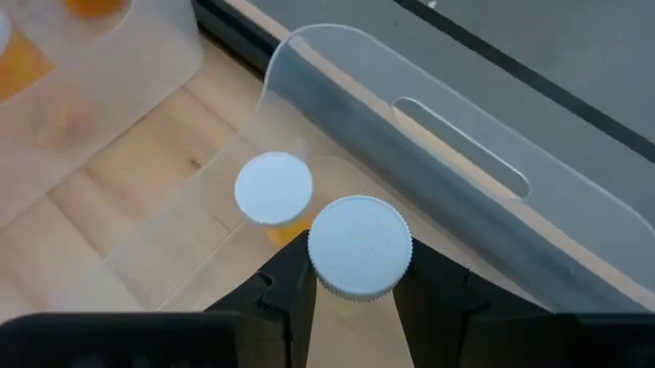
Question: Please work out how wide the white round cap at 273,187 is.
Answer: 2.5 centimeters

